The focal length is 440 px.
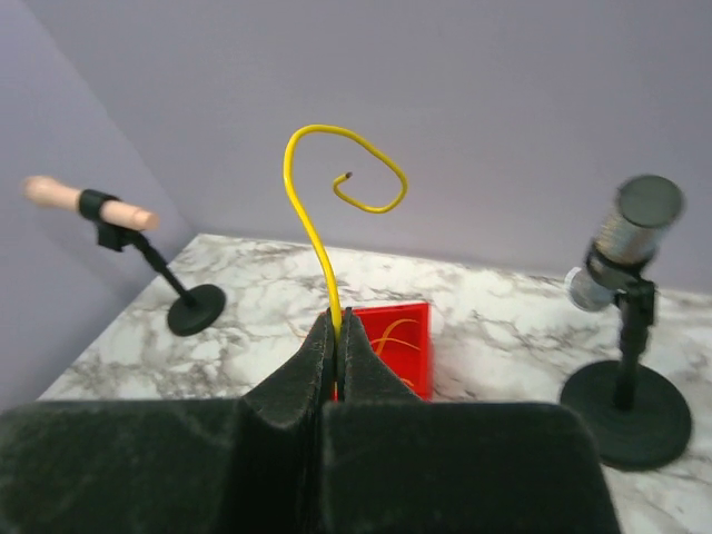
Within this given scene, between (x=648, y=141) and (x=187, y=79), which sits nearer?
(x=648, y=141)

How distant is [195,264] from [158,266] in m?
0.19

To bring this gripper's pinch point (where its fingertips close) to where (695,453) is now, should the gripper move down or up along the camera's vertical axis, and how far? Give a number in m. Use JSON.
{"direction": "down", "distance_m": 0.148}

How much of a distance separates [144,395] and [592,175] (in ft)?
2.21

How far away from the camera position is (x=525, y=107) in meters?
0.45

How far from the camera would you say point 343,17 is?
18.42 inches

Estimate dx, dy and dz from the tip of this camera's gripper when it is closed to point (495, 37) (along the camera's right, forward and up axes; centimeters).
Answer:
(13.6, 26.3, 24.1)

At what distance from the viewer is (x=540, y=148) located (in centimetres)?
47.4

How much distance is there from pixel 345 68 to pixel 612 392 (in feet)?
1.50

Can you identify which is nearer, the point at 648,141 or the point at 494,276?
the point at 648,141

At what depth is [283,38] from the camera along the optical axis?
52.0 centimetres

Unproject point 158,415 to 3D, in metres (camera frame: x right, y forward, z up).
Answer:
(-0.016, 0.034, -0.011)

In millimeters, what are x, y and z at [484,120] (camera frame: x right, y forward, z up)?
(138, 479, 164)

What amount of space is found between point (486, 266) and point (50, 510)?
2.114 ft

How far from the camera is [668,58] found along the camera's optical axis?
363 mm

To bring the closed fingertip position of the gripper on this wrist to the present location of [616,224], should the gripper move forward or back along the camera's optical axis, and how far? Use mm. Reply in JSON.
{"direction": "forward", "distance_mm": 142}

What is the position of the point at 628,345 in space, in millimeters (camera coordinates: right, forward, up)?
(218, 351, -62)

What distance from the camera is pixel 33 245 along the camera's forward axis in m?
0.73

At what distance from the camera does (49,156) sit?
0.73m

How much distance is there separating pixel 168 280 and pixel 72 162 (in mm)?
292

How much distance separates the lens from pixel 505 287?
23.54 inches

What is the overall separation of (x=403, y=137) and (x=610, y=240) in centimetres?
30.2

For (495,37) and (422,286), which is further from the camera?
(422,286)

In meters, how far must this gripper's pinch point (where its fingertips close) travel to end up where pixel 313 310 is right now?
0.54

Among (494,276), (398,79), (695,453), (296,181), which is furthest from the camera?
(296,181)

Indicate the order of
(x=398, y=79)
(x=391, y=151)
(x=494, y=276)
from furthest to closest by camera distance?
(x=494, y=276) > (x=391, y=151) > (x=398, y=79)

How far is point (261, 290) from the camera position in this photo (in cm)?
75.2
